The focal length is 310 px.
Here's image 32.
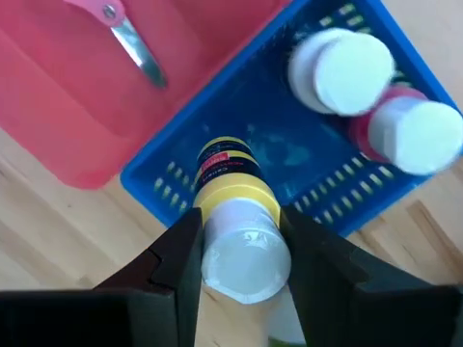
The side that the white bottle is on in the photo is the right.
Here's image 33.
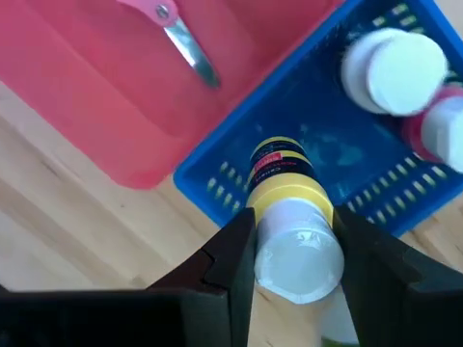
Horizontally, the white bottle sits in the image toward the right.
